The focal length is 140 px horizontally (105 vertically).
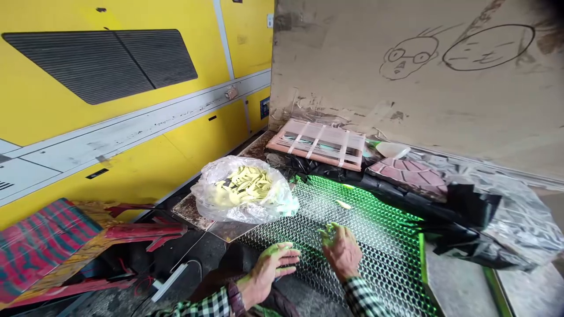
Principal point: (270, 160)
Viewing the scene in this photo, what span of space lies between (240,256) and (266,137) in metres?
0.867

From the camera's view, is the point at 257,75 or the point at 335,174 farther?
the point at 257,75

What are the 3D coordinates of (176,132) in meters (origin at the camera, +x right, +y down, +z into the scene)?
(-0.624, -0.251, 0.921)

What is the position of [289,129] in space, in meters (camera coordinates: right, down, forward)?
(0.072, -0.161, 0.523)

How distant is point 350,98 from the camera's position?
1.484 feet

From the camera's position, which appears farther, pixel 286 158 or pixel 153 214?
pixel 153 214

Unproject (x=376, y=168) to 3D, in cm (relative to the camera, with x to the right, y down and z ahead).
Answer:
(31.2, 2.7, 40.9)

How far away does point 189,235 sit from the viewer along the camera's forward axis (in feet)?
3.814

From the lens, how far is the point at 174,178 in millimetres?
1088

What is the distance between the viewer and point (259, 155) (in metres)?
0.622

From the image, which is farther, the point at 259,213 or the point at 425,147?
the point at 425,147

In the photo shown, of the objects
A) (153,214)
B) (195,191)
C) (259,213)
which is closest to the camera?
(259,213)

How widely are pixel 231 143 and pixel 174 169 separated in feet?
2.100

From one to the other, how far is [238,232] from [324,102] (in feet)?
2.096

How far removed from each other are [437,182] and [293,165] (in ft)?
1.291

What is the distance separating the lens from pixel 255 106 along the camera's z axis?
1.481m

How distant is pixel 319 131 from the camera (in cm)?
51.6

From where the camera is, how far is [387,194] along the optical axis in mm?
399

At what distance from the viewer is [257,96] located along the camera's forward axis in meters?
1.378

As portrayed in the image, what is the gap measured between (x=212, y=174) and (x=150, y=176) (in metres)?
0.790

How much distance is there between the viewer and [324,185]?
57.6 cm

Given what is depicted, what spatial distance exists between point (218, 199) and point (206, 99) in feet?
3.059

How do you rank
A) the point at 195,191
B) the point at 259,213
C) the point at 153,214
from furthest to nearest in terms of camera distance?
the point at 153,214
the point at 195,191
the point at 259,213
